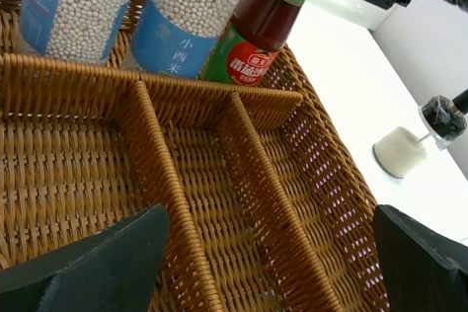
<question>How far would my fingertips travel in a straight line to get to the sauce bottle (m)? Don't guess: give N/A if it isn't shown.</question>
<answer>0.208</answer>
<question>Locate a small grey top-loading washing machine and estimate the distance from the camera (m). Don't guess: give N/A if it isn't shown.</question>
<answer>N/A</answer>
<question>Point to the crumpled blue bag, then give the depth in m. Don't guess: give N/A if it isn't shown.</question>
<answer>N/A</answer>
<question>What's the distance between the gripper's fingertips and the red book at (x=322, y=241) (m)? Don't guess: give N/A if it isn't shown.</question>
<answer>N/A</answer>
